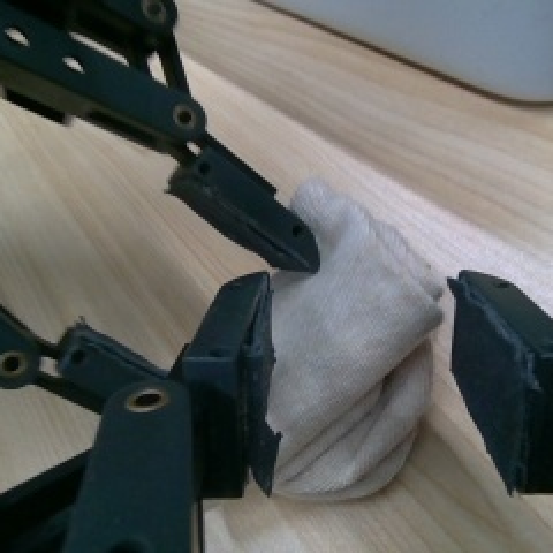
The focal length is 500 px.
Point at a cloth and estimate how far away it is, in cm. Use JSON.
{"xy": [353, 312], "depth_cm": 11.0}
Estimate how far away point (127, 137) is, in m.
0.115
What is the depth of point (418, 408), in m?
0.120
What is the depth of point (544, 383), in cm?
6.8
